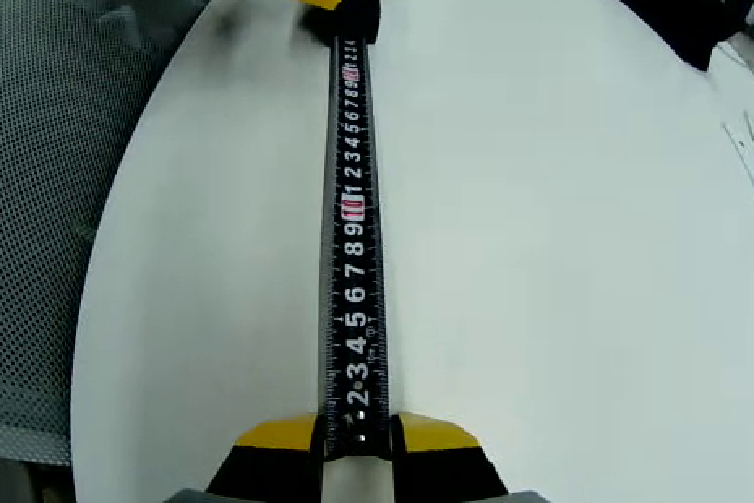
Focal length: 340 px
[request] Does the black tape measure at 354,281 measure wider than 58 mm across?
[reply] no
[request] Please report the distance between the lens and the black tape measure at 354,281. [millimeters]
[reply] 136 mm
